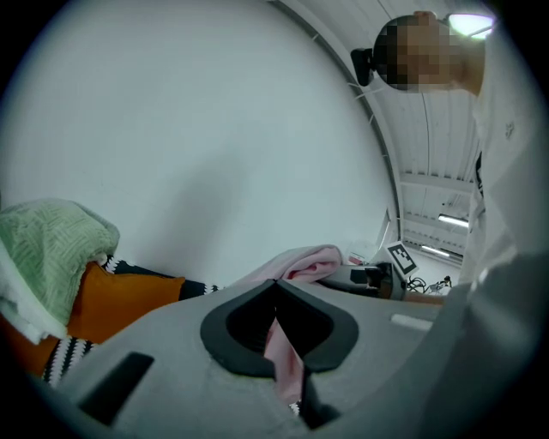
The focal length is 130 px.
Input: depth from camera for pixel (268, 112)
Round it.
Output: Maybe 0.60 m.
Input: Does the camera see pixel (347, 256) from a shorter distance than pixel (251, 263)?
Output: no
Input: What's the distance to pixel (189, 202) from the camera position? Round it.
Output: Pixel (189, 202) sits about 0.50 m away.
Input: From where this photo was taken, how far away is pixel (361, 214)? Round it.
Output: Estimated at 1.45 m.
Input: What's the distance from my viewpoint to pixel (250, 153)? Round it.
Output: 0.61 m or so.
